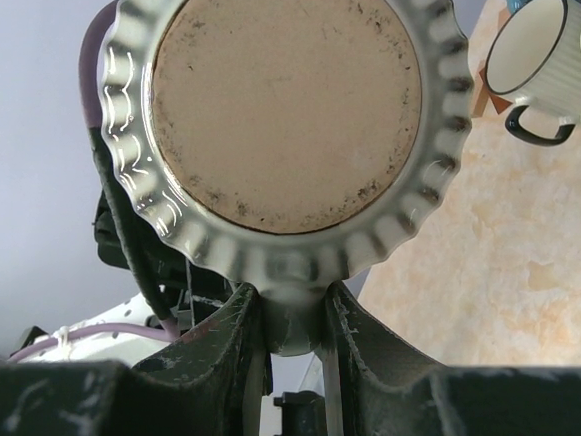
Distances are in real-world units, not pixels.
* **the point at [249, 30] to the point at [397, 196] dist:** 5 cm
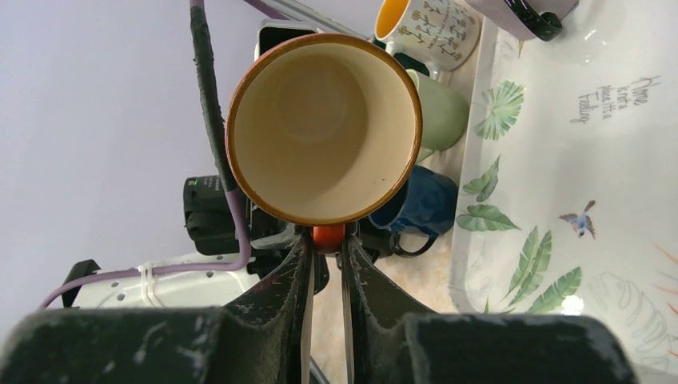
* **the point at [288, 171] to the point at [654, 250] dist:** 27 cm
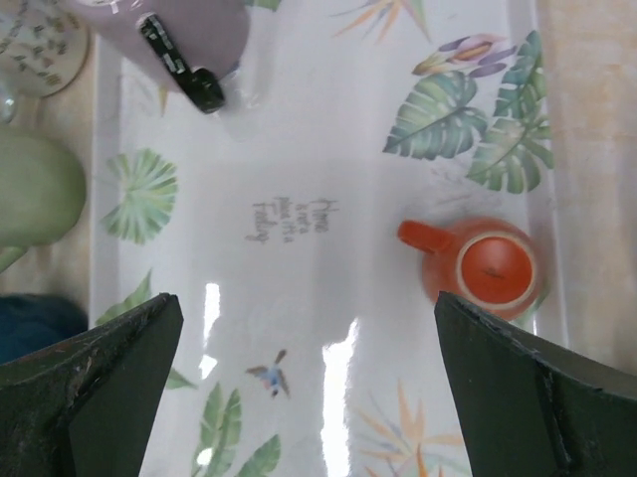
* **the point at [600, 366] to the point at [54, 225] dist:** 35 cm
